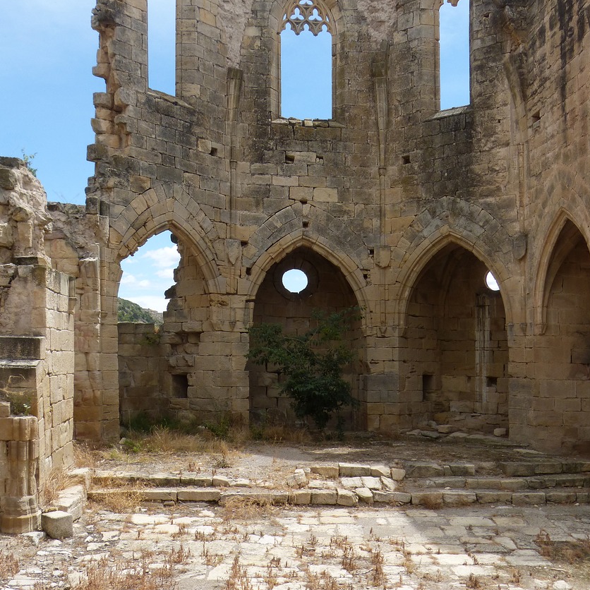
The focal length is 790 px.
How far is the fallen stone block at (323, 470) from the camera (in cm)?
939.1
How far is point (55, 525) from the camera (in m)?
6.695
